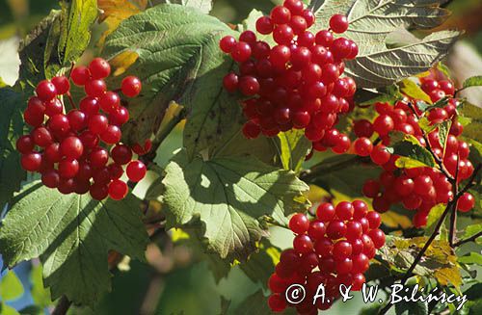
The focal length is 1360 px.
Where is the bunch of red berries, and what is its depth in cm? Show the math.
Pixel: (416, 178)
Endpoints: (415, 224), (422, 78)
Span in pixels = sqrt((422 - 415)**2 + (224 - 78)**2) = 146 px
True span ~ 7.1 cm
Distance from the camera = focal length * true span / span in pixels = 1360 * 7.1 / 146 = 66.1 cm
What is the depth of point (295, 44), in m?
0.613
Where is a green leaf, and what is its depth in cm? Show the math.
Pixel: (228, 199)
Endpoints: (165, 194), (304, 205)
Span in pixels = sqrt((304 - 165)**2 + (205 - 194)**2) = 139 px
True span ~ 6.4 cm
Distance from the camera = focal length * true span / span in pixels = 1360 * 6.4 / 139 = 62.6 cm
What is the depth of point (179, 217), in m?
0.613
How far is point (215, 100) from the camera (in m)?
0.612
